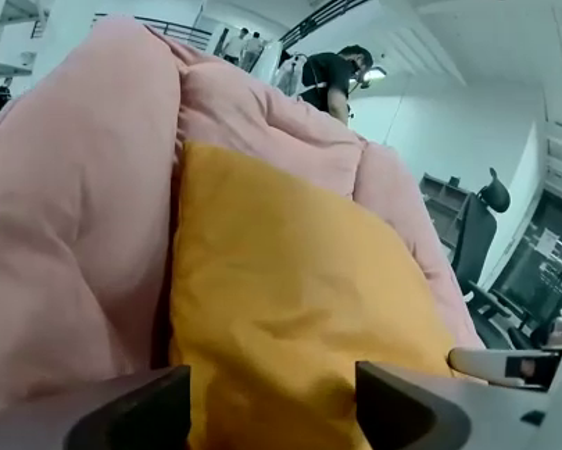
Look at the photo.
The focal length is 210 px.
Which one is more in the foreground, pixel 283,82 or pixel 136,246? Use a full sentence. In this photo, of pixel 283,82 and pixel 136,246, the one closer to the camera is pixel 136,246.
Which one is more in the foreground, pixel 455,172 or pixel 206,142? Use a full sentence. In this photo, of pixel 455,172 and pixel 206,142, the one closer to the camera is pixel 206,142.
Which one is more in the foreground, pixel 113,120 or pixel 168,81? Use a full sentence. In this photo, of pixel 113,120 and pixel 168,81, the one closer to the camera is pixel 113,120.
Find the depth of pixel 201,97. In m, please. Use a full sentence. Measured from the camera, pixel 201,97 is 0.243 meters away.
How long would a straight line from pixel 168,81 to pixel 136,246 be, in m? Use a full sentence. The real-world distance between pixel 168,81 and pixel 136,246 is approximately 0.197 meters.
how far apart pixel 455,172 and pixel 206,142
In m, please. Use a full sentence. In the real scene, pixel 455,172 and pixel 206,142 are separated by 2.767 meters, point to point.
